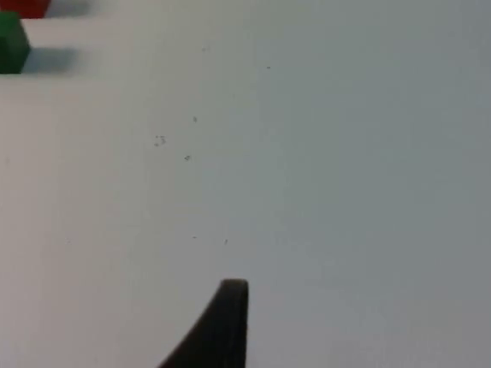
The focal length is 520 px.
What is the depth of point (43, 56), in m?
0.611
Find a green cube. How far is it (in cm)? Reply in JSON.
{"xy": [12, 43], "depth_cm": 57.2}
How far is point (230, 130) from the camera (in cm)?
53.9
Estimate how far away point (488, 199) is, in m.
0.488
